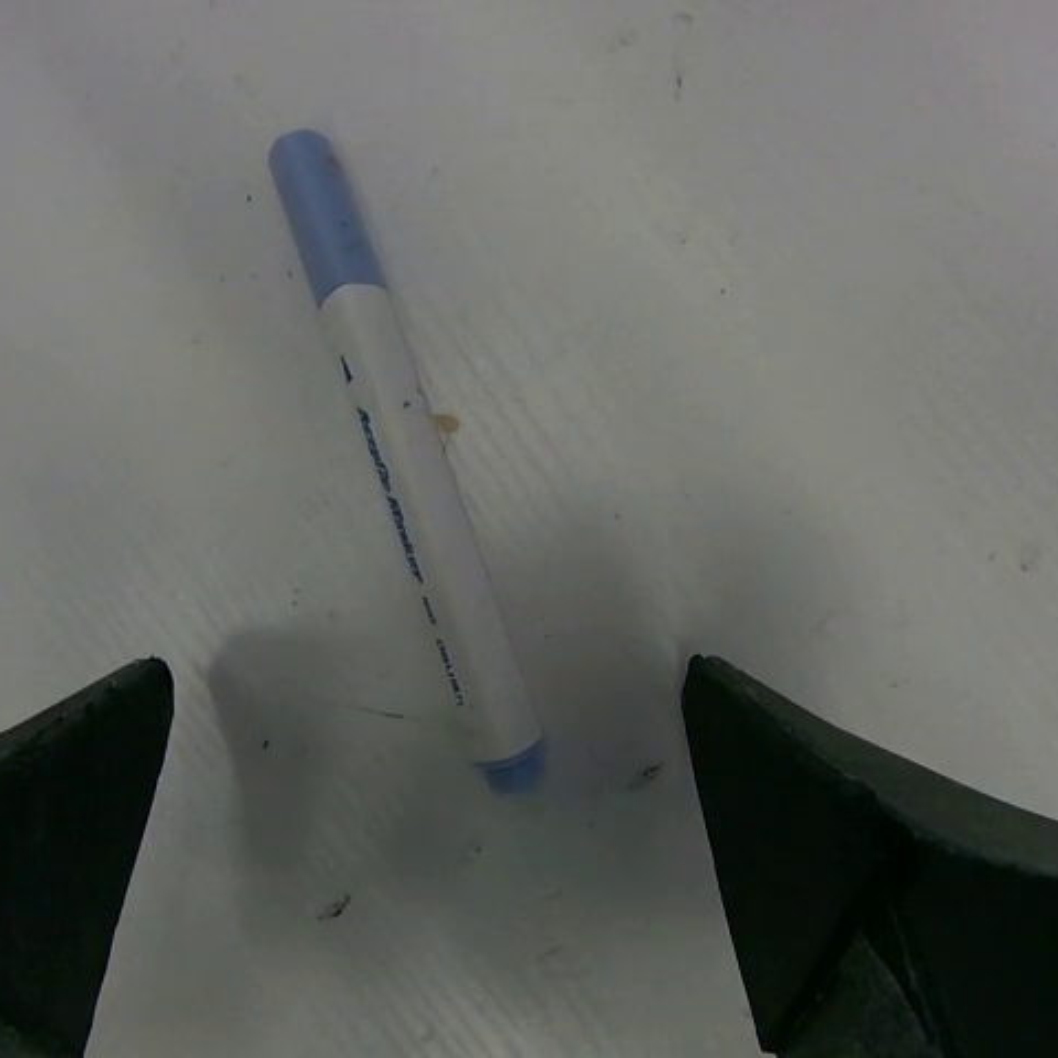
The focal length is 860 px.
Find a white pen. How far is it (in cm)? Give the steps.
Location: (452, 585)
Endpoints: (297, 133), (519, 791)
Size in the image = sqrt((519 - 297)^2 + (791 - 133)^2) = 694 px
Real size: about 12.6 cm
Depth = focal length * real size / size in the image = 860 * 12.6 / 694 = 15.6 cm
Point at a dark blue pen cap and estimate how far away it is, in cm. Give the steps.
Location: (329, 232)
Endpoints: (295, 133), (347, 283)
Size in the image = sqrt((347 - 295)^2 + (283 - 133)^2) = 159 px
Real size: about 3.0 cm
Depth = focal length * real size / size in the image = 860 * 3.0 / 159 = 16.2 cm
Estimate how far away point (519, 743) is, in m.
0.15
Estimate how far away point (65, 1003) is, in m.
0.11
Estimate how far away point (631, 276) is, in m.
0.15
